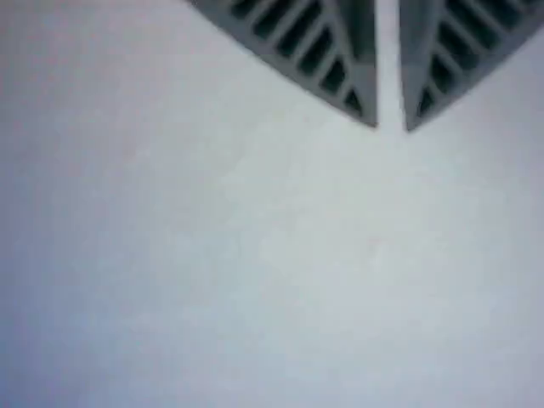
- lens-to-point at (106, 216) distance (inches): 7.1
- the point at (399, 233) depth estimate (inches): 7.3
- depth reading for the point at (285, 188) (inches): 7.5
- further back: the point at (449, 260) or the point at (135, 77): point at (135, 77)
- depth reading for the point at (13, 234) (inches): 6.9
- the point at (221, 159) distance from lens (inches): 7.7
